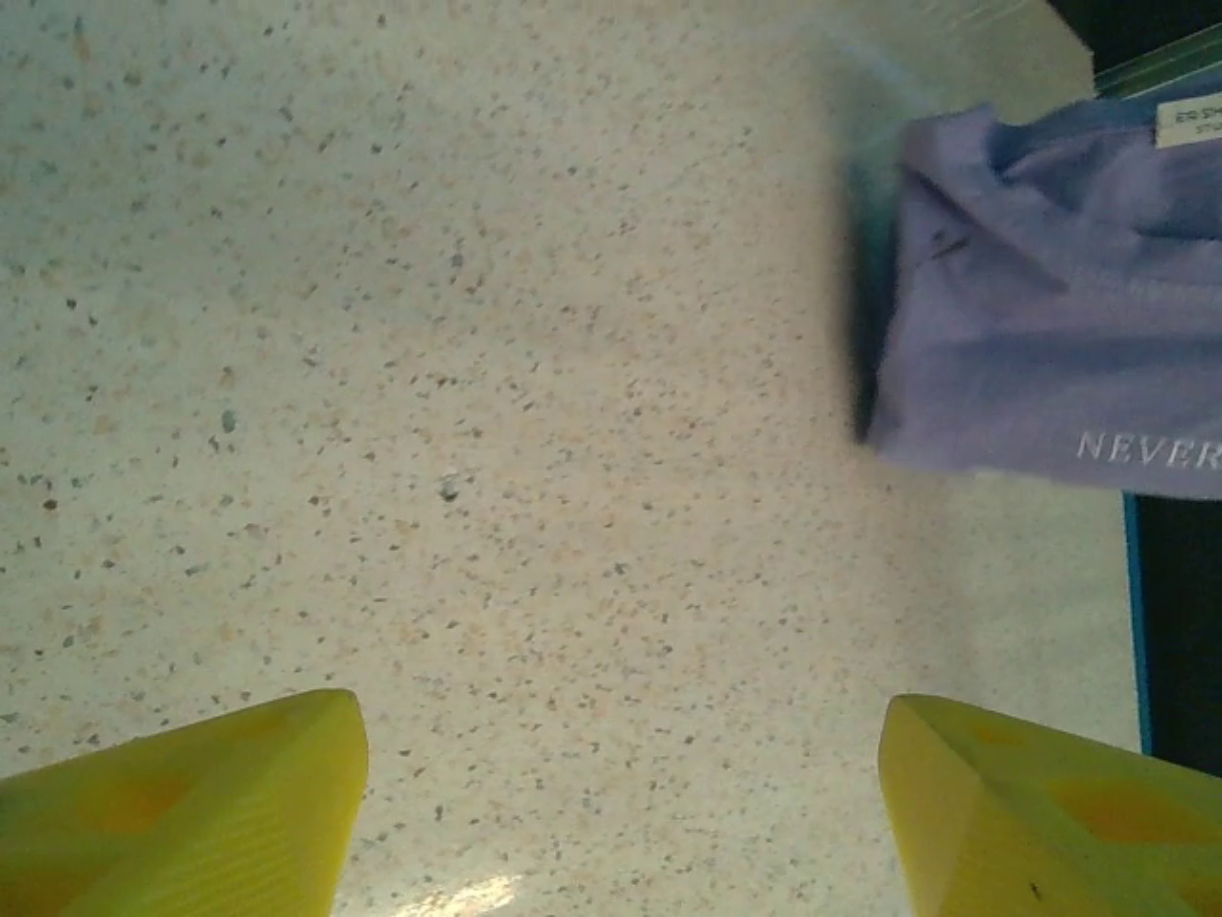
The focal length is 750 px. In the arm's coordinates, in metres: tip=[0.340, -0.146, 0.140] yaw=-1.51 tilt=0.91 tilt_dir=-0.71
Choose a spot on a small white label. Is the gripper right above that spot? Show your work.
Small white label: pixel (1188, 117)
Spot straight below the gripper: (285, 640)
Offset right in the picture: about 0.286 m
Offset up in the picture: about 0.193 m
Picture right, in the arm's axes = (cos(yaw), sin(yaw)) = (cos(-1.51), sin(-1.51)) = (0.061, -0.998)
Picture up, in the arm's axes = (-sin(yaw), cos(yaw)) = (0.998, 0.061)
Move = offset right * picture right + offset up * picture up = 0.286 * (0.061, -0.998) + 0.193 * (0.998, 0.061) = (0.210, -0.274) m
Target = tip + move = (0.340, -0.146) + (0.210, -0.274) = (0.550, -0.420) m
Length of the move = sqrt(0.210^2 + (-0.274)^2) = 0.345 m
Lined up (within 0.02 m)? 0.345 >= 0.02, so no
